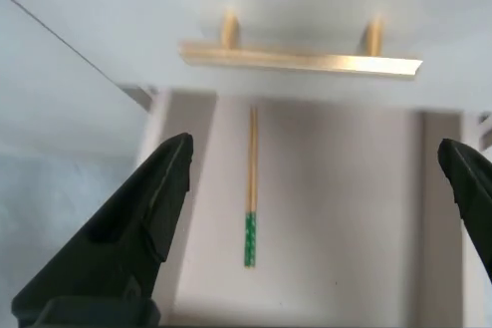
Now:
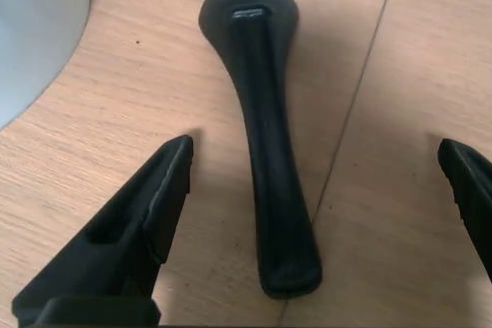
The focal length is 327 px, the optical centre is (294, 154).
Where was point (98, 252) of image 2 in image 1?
on the gripper
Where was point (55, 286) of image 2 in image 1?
on the gripper
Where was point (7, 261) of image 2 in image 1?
out of view
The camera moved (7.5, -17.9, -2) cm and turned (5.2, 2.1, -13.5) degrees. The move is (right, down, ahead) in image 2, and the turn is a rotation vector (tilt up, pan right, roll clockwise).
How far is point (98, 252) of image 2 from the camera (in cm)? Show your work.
In image 1: it moves with the camera, so can't triangulate
Depth by eye ≈ 7.2 cm
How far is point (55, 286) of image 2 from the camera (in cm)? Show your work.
In image 1: it moves with the camera, so can't triangulate
Depth by eye ≈ 6.5 cm
